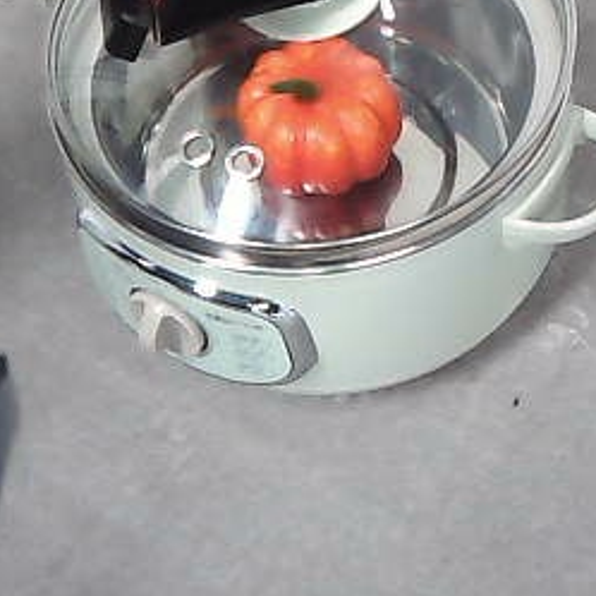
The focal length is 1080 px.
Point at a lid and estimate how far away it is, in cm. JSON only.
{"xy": [465, 17], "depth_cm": 55.3}
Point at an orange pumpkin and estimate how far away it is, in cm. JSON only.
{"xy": [317, 106], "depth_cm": 50.8}
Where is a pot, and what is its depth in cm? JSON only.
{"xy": [264, 286], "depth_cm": 43.0}
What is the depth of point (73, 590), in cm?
48.4
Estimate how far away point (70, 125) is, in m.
0.482
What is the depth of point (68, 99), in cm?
49.6
